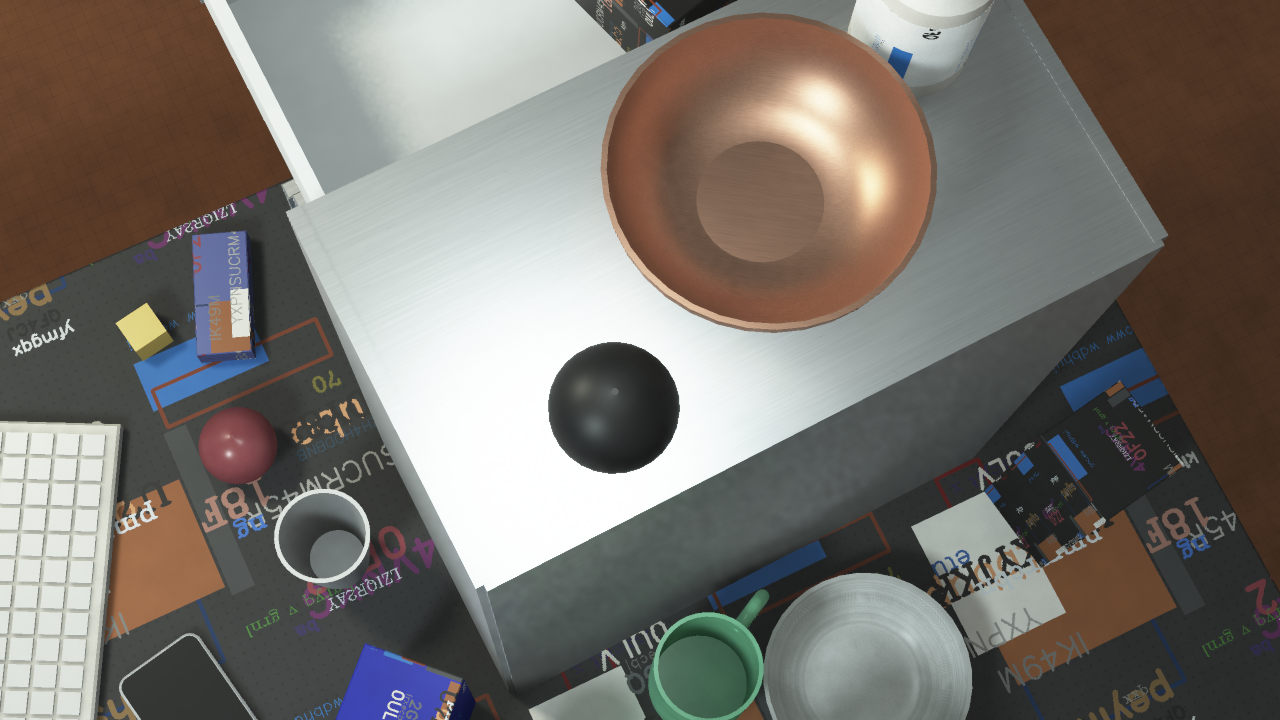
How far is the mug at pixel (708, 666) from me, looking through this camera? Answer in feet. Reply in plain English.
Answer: From the viewpoint of this photo, the mug at pixel (708, 666) is 4.8 ft away.
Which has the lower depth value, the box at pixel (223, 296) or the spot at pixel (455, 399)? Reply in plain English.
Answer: Out of the box at pixel (223, 296) and the spot at pixel (455, 399), closest to the camera is the spot at pixel (455, 399).
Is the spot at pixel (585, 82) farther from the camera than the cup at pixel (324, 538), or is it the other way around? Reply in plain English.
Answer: Out of the spot at pixel (585, 82) and the cup at pixel (324, 538), the one further from the camera is the cup at pixel (324, 538).
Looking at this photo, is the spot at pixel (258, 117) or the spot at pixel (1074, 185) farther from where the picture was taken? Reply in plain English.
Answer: Comparing the spot at pixel (258, 117) with the spot at pixel (1074, 185), the object at greater depth is the spot at pixel (258, 117).
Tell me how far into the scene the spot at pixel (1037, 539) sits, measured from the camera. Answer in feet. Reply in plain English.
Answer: From the lens, the spot at pixel (1037, 539) is about 4.8 ft away.
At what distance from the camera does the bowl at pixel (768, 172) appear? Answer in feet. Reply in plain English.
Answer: The bowl at pixel (768, 172) lies at roughly 3.3 ft from the camera.
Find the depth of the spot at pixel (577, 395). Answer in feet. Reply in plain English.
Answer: The spot at pixel (577, 395) appears at a camera distance of 3.0 ft.
